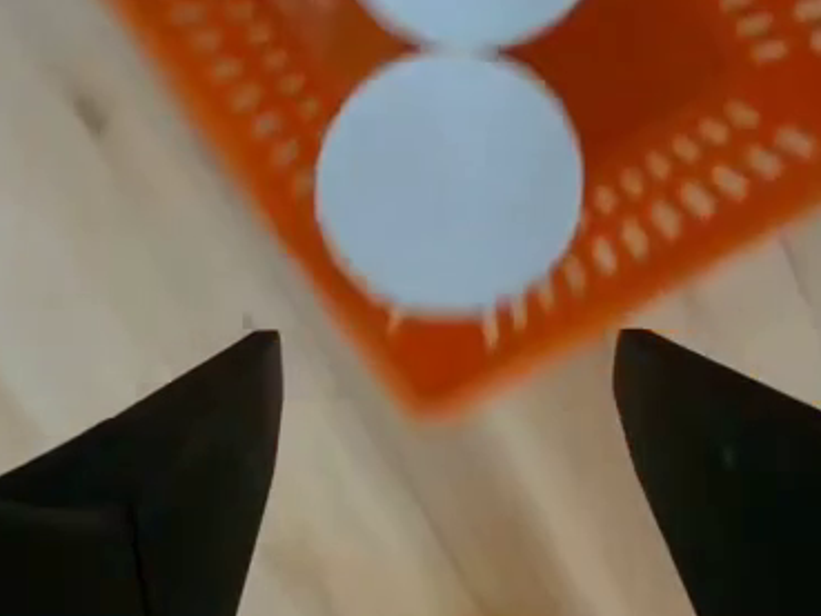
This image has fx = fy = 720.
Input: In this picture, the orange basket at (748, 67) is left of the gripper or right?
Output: right
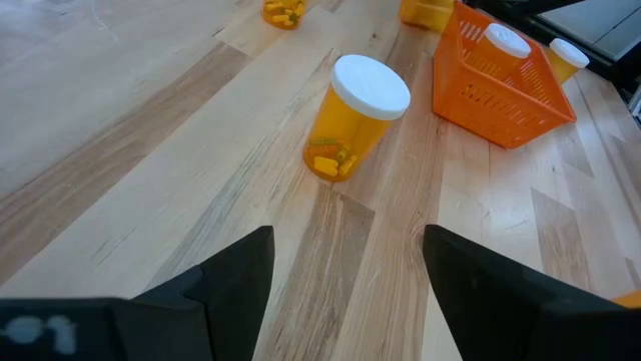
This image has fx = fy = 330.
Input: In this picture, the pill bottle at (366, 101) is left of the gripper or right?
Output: right
